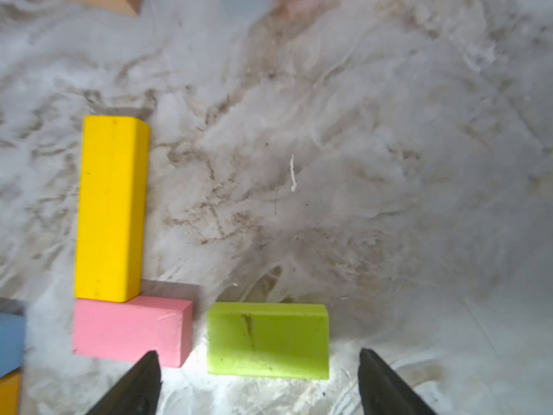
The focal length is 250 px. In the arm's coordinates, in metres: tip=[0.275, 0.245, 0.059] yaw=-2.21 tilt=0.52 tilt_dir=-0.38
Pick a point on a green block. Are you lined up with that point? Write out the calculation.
Green block: pixel (266, 338)
Spot straight below the gripper: (269, 336)
Error right in the picture ≈ -0.002 m
Error up in the picture ≈ -0.001 m
Picture right, in the arm's axes = (cos(yaw), sin(yaw)) = (cos(-2.21), sin(-2.21)) = (-0.597, -0.803)
Picture up, in the arm's axes = (-sin(yaw), cos(yaw)) = (0.803, -0.597)
Move = error right * picture right + error up * picture up = -0.002 * (-0.597, -0.803) + (-0.001) * (0.803, -0.597) = (0.000, 0.002) m
Goal = tip + move = (0.275, 0.245) + (0.000, 0.002) = (0.275, 0.247) m
Length of the move = sqrt(0.000^2 + 0.002^2) = 0.002 m
Lined up (within 0.02 m)? 0.002 < 0.02, so yes
